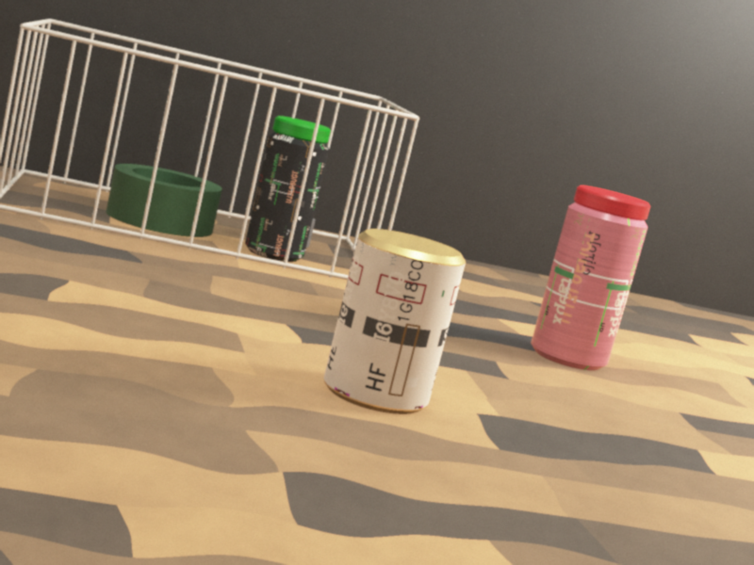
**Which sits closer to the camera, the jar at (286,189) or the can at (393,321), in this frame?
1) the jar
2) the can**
2

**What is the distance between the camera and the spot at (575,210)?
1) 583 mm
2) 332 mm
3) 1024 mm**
3

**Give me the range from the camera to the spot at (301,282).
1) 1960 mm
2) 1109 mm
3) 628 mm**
2

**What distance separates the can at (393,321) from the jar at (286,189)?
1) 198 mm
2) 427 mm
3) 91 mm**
2

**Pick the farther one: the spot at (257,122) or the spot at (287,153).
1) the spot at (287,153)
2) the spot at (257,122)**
2

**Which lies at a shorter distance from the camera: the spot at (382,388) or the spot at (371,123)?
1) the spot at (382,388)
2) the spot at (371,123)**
1

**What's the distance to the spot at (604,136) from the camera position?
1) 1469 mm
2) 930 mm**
1

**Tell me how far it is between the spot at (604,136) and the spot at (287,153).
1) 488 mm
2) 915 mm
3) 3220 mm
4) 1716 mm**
1

